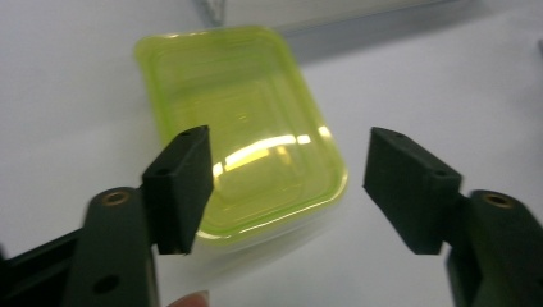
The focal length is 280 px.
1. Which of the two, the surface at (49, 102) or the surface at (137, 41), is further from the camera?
Probably the surface at (137, 41).
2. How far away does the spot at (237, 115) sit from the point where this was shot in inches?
9.5 inches or so.
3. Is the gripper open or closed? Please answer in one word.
Open
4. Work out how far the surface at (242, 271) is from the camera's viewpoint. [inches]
Estimated at 7.6 inches.
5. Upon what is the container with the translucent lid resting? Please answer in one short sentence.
The container is resting on a flat white surface.
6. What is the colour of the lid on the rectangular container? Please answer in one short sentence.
The lid is yellowish green.
